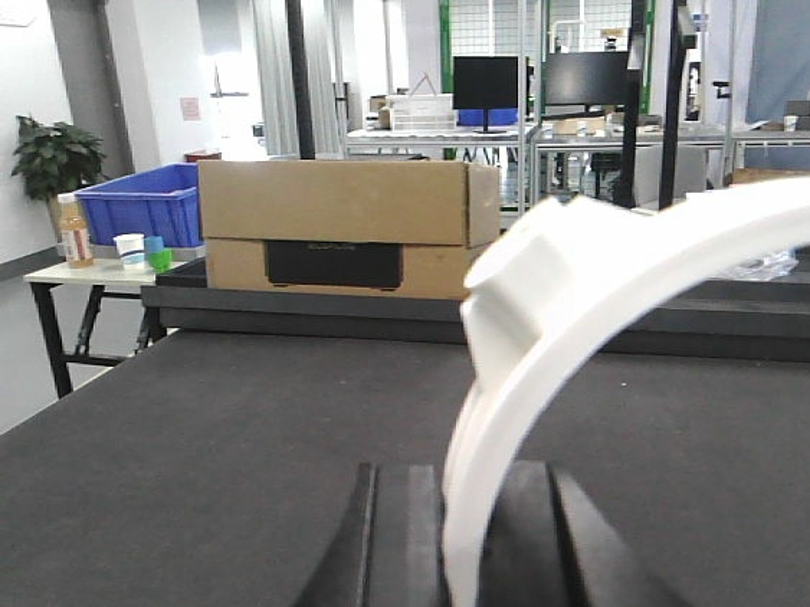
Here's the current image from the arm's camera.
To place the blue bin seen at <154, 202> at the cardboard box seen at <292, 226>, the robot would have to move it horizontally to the right in the image.
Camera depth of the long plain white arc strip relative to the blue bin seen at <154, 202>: closer.
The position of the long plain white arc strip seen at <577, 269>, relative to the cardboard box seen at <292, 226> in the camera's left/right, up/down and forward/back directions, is 28 centimeters right, 15 centimeters down and 105 centimeters back.
